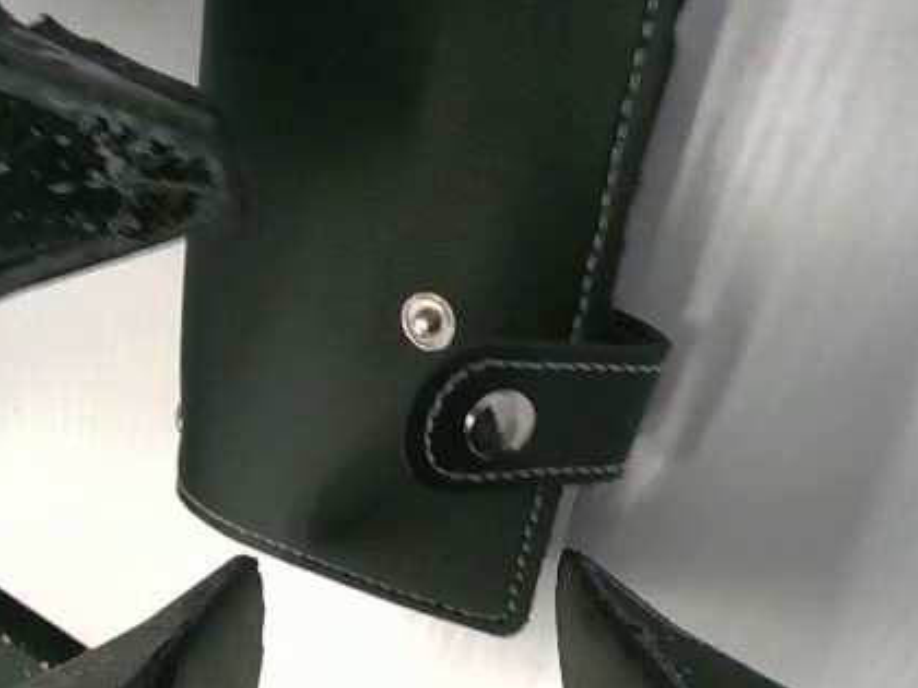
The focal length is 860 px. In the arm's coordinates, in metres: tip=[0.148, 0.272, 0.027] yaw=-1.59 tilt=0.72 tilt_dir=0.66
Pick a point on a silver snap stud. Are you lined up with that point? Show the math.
Silver snap stud: pixel (429, 319)
Spot straight below the gripper: (411, 572)
Gap right in the image ≈ 0.004 m
Gap up in the image ≈ 0.045 m
Image right, in the arm's axes = (cos(yaw), sin(yaw)) = (cos(-1.59), sin(-1.59)) = (-0.019, -1.000)
Image up, in the arm's axes = (-sin(yaw), cos(yaw)) = (1.000, -0.019)
Move = gap right × image right + gap up × image up = 0.004 × (-0.019, -1.000) + 0.045 × (1.000, -0.019) = (0.045, -0.005) m
Goal = tip + move = (0.148, 0.272) + (0.045, -0.005) = (0.193, 0.267) m
Length of the move = √(0.045² + (-0.005)²) = 0.045 m
Lined up (within 0.02 m)? 0.045 ≥ 0.02, so no
